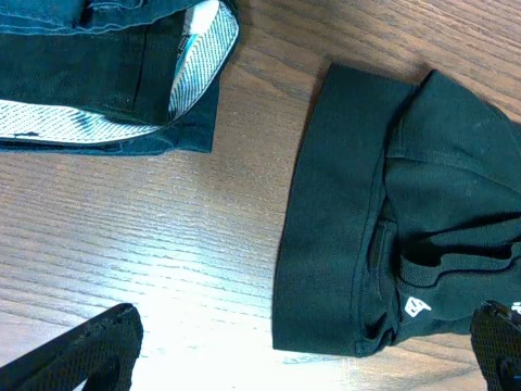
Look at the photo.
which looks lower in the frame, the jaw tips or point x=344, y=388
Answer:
point x=344, y=388
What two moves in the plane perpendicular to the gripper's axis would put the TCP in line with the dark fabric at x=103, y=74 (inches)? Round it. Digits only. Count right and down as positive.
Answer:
-4, -2
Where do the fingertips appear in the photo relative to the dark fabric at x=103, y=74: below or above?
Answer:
below
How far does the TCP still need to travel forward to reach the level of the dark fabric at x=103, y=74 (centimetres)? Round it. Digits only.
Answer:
10
